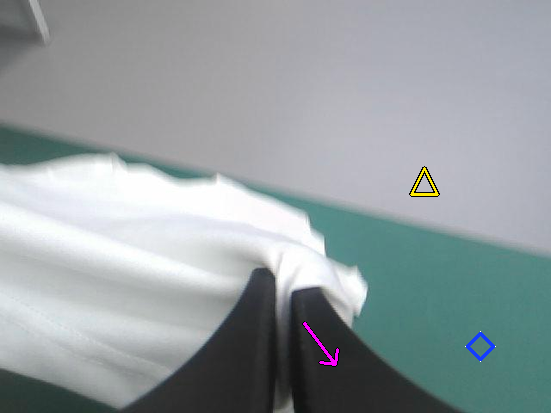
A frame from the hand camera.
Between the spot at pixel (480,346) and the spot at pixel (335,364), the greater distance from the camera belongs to the spot at pixel (480,346).
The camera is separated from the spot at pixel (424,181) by 0.685 metres.
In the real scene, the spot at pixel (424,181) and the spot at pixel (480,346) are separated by 0.265 metres, point to point.
